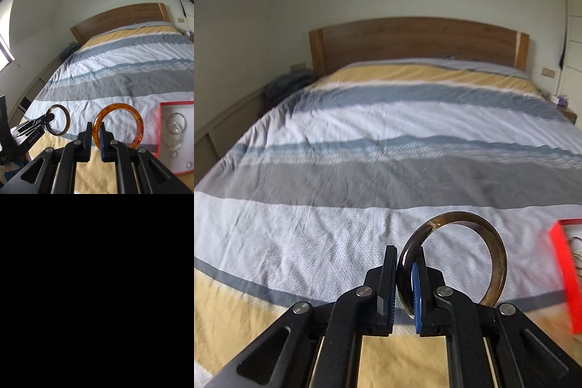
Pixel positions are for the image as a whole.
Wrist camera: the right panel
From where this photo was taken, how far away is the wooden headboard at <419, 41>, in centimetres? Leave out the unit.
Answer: 127.4
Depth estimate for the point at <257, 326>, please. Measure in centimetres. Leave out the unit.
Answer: 20.6
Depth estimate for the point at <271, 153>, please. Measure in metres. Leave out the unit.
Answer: 0.568
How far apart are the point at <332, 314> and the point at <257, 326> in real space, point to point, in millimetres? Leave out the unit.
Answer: 270
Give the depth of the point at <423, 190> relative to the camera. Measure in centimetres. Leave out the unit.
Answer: 39.2
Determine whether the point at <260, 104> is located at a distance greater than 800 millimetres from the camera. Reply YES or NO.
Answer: YES
